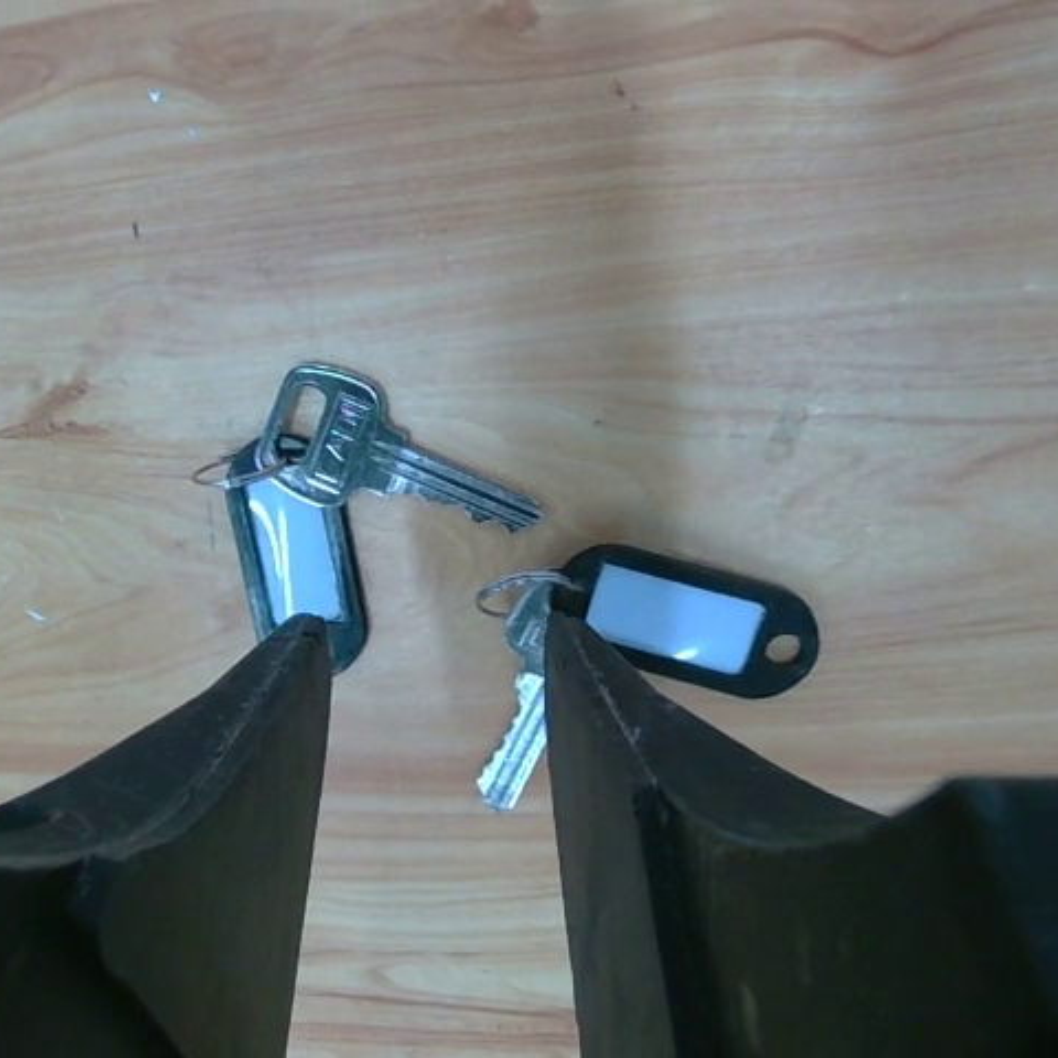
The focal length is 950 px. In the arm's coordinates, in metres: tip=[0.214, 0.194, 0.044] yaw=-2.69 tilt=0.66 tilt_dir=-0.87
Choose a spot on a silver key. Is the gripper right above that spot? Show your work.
Silver key: pixel (360, 457)
Where the gripper would land: (440, 579)
Offset right in the image ≈ -0.014 m
Offset up in the image ≈ 0.024 m
Image right, in the arm's axes = (cos(yaw), sin(yaw)) = (cos(-2.69), sin(-2.69)) = (-0.900, -0.436)
Image up, in the arm's axes = (-sin(yaw), cos(yaw)) = (0.436, -0.900)
Move = offset right * image right + offset up * image up = -0.014 * (-0.900, -0.436) + 0.024 * (0.436, -0.900) = (0.023, -0.015) m
Target = tip + move = (0.214, 0.194) + (0.023, -0.015) = (0.237, 0.179) m
Distance to move = sqrt(0.023^2 + (-0.015)^2) = 0.027 m
Lined up (within 0.02 m)? 0.027 >= 0.02, so no
